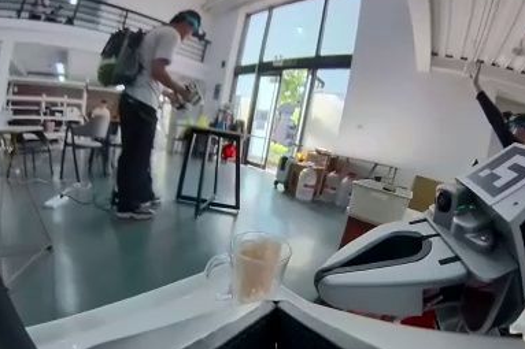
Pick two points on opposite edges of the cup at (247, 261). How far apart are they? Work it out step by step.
Physical span ≈ 10.5 cm
Opposite edges: (233, 298), (260, 231)
Apparent span = √((260 − 233)² + (298 − 231)²) = 72 px
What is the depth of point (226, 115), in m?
5.077
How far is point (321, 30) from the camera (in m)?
3.727
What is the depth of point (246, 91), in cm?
510.9
